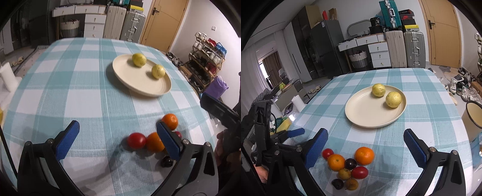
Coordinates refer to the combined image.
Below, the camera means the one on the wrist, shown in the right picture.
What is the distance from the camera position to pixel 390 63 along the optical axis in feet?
5.56

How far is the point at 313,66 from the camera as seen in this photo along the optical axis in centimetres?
244.9

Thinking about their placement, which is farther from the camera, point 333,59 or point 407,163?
point 333,59

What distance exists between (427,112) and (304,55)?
11.120 feet

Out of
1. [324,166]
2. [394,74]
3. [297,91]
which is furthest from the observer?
[297,91]

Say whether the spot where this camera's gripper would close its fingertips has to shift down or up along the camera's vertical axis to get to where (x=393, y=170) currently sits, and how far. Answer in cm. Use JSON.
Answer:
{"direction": "down", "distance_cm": 11.0}

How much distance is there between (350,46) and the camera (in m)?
1.65

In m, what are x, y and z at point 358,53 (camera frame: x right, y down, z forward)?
(-0.173, -1.152, 1.848)

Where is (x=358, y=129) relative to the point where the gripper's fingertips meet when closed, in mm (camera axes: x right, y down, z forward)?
(-24, 41, 148)

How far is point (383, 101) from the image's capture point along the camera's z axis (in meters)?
0.34

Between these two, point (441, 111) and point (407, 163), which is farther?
point (441, 111)

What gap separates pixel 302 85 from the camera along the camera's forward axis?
1592 mm

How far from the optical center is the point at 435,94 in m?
0.30

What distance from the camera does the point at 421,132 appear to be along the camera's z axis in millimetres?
212

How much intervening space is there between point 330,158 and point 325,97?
0.40 meters

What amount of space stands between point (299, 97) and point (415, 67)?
1888 millimetres

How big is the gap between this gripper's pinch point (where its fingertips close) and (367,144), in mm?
124

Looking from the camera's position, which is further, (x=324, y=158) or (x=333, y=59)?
(x=333, y=59)

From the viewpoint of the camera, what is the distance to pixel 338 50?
185.1 cm

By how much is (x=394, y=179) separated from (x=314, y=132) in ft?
1.04

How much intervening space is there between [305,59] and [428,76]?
330.7 centimetres

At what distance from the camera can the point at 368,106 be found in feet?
1.11

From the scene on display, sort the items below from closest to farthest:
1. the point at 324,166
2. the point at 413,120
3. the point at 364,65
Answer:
the point at 324,166
the point at 413,120
the point at 364,65

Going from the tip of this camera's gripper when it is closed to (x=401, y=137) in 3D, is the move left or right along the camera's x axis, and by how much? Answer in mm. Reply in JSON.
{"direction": "right", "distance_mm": 92}

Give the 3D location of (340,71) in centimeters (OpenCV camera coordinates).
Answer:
(-60.4, -79.6, 209.4)

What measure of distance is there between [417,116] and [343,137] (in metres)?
0.24

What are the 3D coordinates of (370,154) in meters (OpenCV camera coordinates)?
(0.009, 0.107, 0.176)
